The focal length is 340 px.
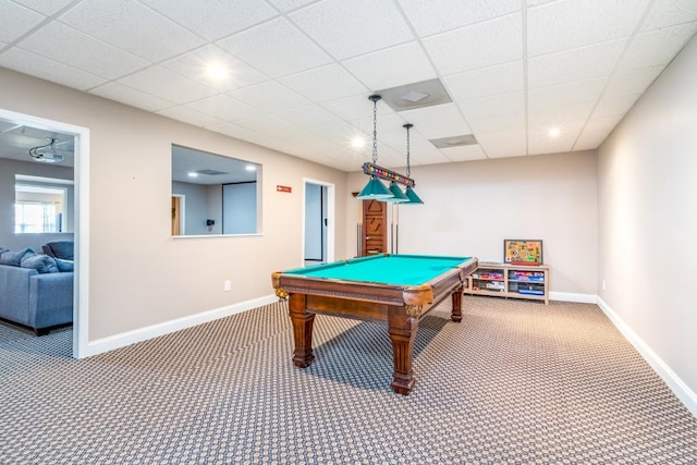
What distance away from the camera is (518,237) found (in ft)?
19.0

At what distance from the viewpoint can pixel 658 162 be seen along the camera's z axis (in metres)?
2.77

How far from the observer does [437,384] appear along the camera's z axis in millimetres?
2576

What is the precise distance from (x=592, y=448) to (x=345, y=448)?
132 cm

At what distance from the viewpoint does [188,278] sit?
407 centimetres

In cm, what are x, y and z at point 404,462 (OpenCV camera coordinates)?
(28, 116, 173)

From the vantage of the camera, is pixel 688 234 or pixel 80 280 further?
pixel 80 280

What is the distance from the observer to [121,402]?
2297 mm

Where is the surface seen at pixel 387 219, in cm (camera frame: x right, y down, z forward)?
(78, -26, 693)

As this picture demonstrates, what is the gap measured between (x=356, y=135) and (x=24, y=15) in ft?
10.3

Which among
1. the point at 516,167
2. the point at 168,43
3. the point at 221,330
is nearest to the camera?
the point at 168,43

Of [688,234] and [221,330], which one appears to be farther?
[221,330]

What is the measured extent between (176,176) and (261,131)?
208 inches

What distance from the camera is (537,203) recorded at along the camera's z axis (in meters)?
5.66

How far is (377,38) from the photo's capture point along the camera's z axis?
2.20m

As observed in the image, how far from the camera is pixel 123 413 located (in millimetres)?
2166

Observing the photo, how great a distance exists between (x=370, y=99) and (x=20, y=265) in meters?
4.55

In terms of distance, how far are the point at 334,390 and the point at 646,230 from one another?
3031 mm

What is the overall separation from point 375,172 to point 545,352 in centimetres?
234

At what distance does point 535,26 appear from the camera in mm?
2059

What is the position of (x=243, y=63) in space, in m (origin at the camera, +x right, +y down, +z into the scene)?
(-0.77, -1.24, 2.53)

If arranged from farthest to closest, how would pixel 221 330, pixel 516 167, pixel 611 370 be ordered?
pixel 516 167
pixel 221 330
pixel 611 370

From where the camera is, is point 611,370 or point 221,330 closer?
point 611,370
